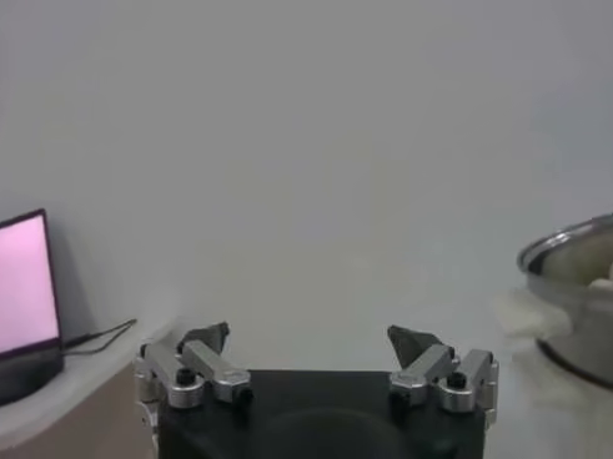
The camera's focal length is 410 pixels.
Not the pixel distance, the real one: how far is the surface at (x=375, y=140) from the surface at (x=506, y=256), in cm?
~26.7 centimeters.

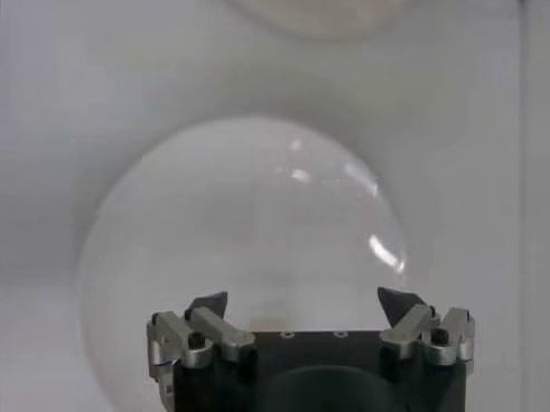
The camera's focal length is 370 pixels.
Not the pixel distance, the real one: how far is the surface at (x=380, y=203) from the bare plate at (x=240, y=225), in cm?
~15.0 centimeters.

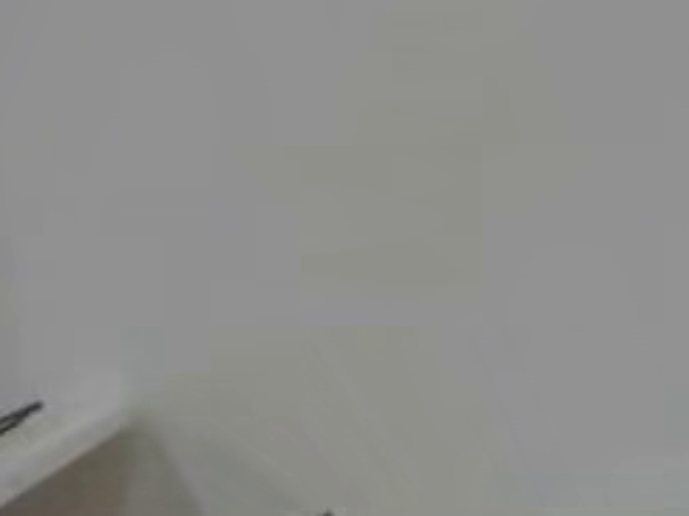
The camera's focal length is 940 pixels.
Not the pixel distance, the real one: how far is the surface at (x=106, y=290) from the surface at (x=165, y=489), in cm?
~15.8 centimeters.

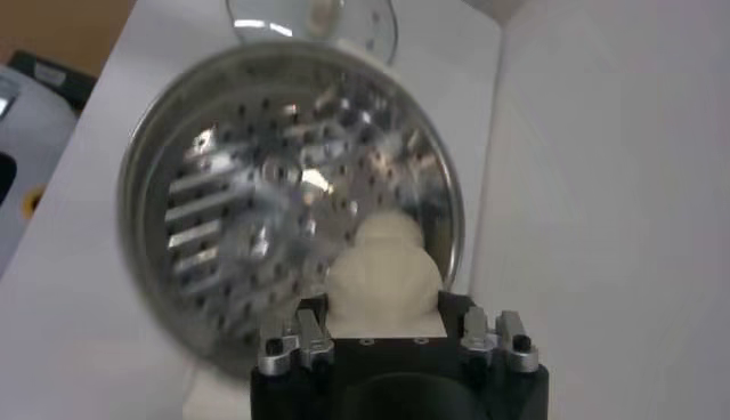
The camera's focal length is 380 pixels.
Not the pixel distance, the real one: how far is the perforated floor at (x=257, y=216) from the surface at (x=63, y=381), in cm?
~28.3 centimeters.

